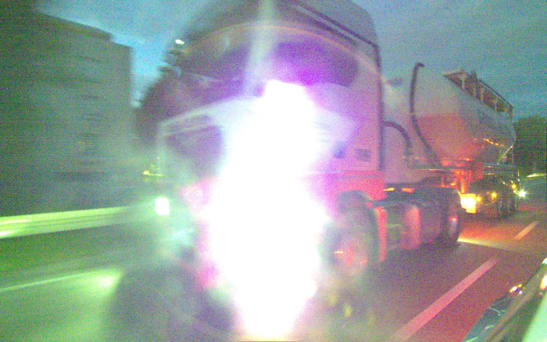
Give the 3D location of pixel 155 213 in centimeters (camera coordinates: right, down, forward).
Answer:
(-232, 90, 573)

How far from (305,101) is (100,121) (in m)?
29.9

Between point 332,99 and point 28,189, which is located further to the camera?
point 28,189

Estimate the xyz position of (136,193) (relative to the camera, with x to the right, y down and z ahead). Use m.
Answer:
(-2.82, 0.53, 5.98)

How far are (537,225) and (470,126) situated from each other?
3916mm

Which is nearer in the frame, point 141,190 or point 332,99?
point 332,99

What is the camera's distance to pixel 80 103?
1043 inches

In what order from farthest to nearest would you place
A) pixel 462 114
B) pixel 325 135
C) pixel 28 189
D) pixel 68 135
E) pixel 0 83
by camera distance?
1. pixel 68 135
2. pixel 28 189
3. pixel 0 83
4. pixel 462 114
5. pixel 325 135

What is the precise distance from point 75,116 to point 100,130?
2.24m

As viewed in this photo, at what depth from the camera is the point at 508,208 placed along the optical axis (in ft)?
29.5

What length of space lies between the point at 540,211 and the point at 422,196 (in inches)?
339

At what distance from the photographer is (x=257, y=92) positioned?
2.91m

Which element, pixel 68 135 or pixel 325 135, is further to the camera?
pixel 68 135

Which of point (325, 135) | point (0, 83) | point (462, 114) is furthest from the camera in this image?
point (0, 83)

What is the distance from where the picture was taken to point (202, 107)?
3.88m

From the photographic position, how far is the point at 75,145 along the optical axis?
2619 centimetres

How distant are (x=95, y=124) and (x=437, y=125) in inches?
1158

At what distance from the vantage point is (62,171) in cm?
2261

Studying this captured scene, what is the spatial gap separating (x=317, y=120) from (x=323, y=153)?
34cm

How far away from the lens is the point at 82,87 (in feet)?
24.3

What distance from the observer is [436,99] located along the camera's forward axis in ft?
19.4

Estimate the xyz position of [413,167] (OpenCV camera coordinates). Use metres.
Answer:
(3.05, 0.00, 6.02)

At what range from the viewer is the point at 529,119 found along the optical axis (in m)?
71.2
